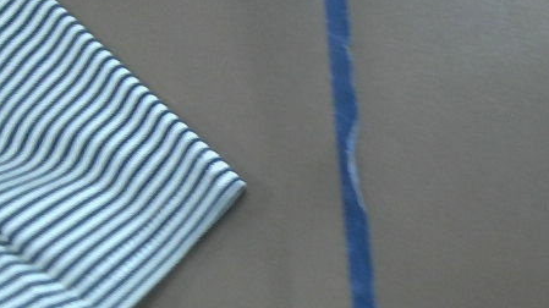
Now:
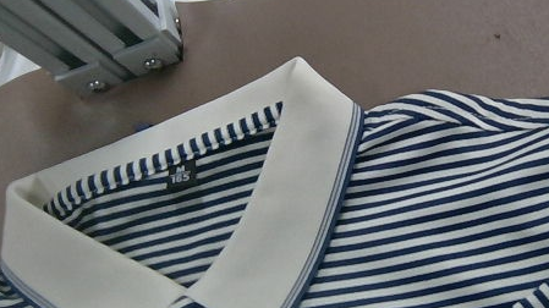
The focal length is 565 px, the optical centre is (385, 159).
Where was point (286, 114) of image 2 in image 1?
out of view
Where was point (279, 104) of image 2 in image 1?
out of view
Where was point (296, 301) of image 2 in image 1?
out of view
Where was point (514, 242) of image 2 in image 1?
out of view
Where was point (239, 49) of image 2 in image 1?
out of view
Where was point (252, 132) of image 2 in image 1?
out of view
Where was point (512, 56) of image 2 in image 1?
out of view
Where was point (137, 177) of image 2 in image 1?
out of view
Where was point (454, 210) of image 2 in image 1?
out of view
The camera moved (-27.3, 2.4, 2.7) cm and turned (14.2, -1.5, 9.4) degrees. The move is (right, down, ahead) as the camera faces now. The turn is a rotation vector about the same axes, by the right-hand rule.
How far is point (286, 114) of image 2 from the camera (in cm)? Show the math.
Match in image 1: out of view, so can't triangulate
Depth by eye ≈ 26.8 cm
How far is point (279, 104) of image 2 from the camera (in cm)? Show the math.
Match in image 1: out of view, so can't triangulate
Depth by eye ≈ 27.5 cm
